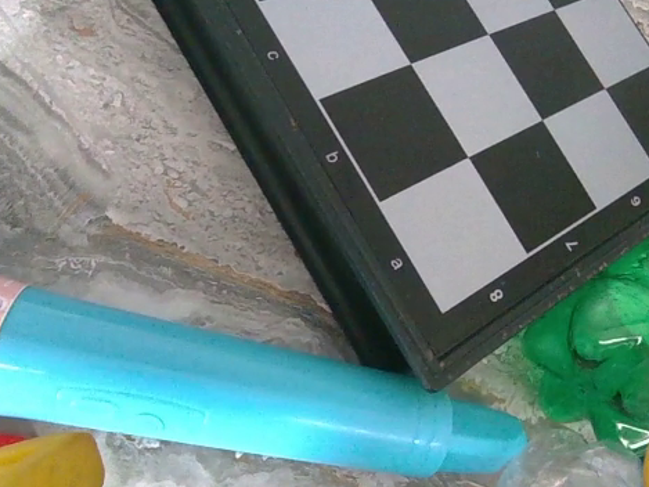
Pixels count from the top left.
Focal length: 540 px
How distant is the spot at pixel (44, 377) from the teal stick near (217, 388)?
Answer: About 0.043 m.
Looking at this photo, what's the depth of the teal stick near (217, 388)?
Answer: About 0.152 m.
how far away is the crumpled green bottle near (645, 325) from the camera in this shot
Answer: About 0.165 m.
